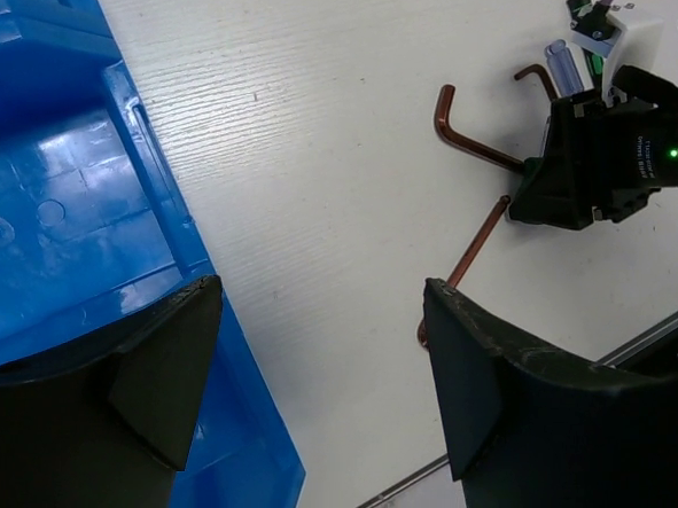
the brownish thin rod at (445, 132) camera distance ... 39 cm
gripper advance to level with the thin dark hex key at (535, 69) ... 31 cm
